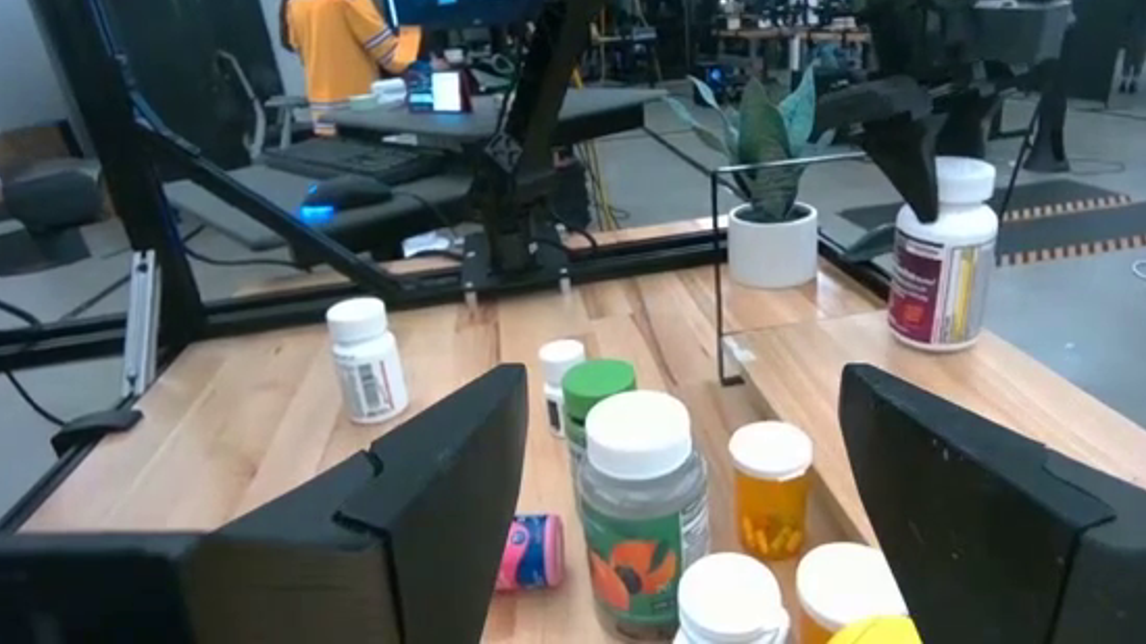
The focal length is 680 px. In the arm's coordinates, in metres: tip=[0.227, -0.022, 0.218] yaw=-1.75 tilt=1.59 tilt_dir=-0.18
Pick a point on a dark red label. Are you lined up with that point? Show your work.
Dark red label: at (915, 269)
Where the gripper would land, going straight down: below the picture
Gap right in the picture ≈ 0.178 m
Gap up in the picture ≈ 0.339 m
Picture right, in the arm's axes = (cos(yaw), sin(yaw)) = (cos(-1.75), sin(-1.75)) = (-0.178, -0.984)
Picture up, in the arm's axes = (-sin(yaw), cos(yaw)) = (0.984, -0.178)
Move = gap right × picture right + gap up × picture up = 0.178 × (-0.178, -0.984) + 0.339 × (0.984, -0.178) = (0.302, -0.235) m
New position = tip + move = (0.227, -0.022) + (0.302, -0.235) = (0.529, -0.257) m
Distance to move = √(0.302² + (-0.235)²) = 0.383 m
Lined up (within 0.02 m)? 0.383 ≥ 0.02, so no
